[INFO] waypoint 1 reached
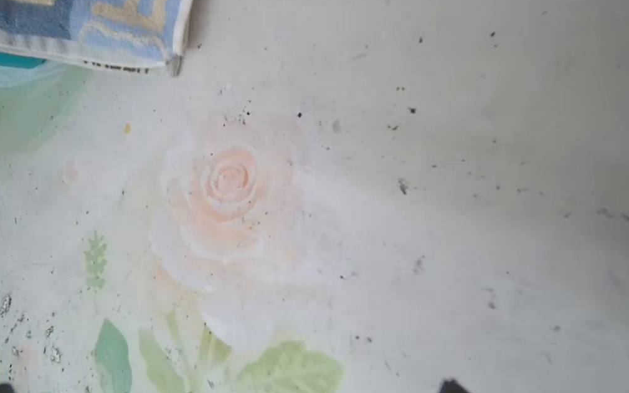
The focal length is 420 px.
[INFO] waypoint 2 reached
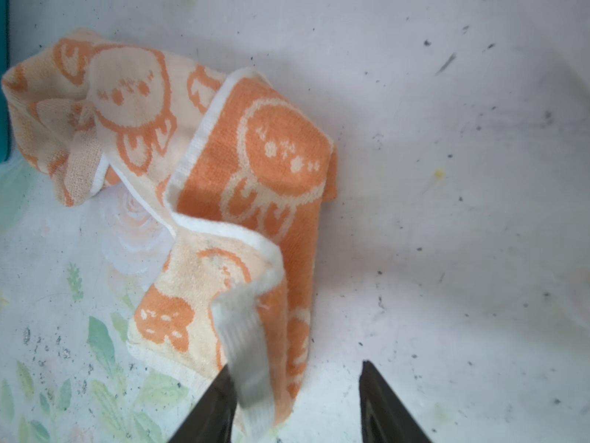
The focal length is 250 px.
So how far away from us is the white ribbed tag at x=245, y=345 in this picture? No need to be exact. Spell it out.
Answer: eight centimetres
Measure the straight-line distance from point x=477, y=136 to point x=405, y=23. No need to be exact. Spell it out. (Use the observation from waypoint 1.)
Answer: six centimetres
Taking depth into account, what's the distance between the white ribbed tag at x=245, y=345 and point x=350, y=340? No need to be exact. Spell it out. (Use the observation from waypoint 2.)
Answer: eight centimetres
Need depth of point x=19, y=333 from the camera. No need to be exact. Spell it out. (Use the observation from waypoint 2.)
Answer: twenty-seven centimetres
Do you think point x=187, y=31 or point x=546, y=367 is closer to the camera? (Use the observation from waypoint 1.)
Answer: point x=546, y=367
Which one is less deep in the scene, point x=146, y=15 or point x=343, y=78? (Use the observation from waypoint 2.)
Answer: point x=343, y=78
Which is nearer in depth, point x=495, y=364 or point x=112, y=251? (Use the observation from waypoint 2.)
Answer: point x=495, y=364
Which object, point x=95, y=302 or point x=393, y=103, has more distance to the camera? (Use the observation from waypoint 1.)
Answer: point x=95, y=302
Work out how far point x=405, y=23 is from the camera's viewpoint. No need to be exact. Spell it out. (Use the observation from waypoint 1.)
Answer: twenty centimetres
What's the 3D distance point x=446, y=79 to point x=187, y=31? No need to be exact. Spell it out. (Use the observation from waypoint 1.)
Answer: fifteen centimetres
